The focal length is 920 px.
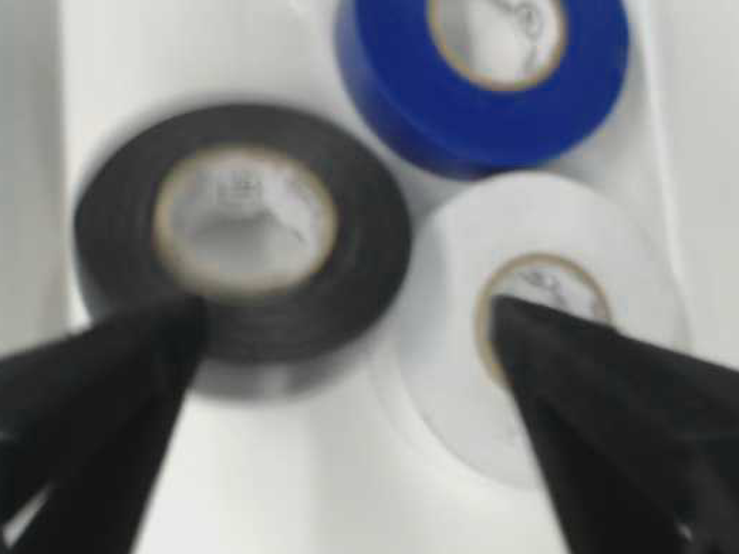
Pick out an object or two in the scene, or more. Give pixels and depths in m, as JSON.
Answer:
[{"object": "white roll", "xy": [626, 273], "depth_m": 0.231}]

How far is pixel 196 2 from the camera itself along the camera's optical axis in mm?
231

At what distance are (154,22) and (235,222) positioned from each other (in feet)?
0.178

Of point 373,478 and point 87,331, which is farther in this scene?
point 373,478

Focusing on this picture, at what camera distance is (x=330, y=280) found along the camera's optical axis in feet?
0.627

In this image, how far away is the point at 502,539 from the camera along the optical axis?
0.758 ft

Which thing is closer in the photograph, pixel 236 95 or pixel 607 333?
pixel 607 333

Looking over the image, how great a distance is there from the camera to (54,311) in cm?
21.1

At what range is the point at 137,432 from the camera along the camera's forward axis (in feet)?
0.426

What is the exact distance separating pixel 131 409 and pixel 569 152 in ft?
0.541

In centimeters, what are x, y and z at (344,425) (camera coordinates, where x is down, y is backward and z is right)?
(3.6, -22.5, -0.6)

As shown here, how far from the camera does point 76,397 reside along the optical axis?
0.330 feet

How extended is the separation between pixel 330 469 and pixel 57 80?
0.114 m

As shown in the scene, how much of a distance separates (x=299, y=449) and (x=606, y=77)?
122 mm

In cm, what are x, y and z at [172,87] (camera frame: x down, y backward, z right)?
(-4.7, -22.6, -4.8)

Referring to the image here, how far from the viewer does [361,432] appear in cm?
22.6

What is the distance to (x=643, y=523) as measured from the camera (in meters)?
0.121

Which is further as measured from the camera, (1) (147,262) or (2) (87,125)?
(2) (87,125)
